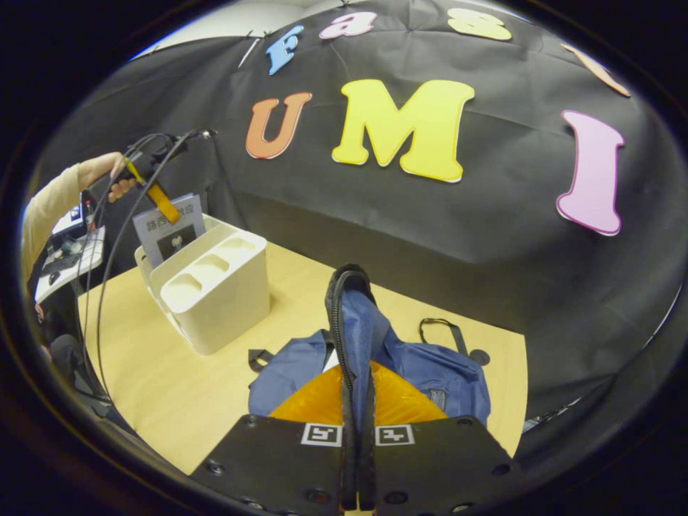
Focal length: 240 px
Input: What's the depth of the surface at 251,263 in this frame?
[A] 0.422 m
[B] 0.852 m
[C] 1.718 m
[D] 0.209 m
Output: A
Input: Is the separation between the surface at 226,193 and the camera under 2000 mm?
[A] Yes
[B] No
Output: A
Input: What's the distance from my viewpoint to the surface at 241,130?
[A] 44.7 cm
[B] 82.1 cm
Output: B
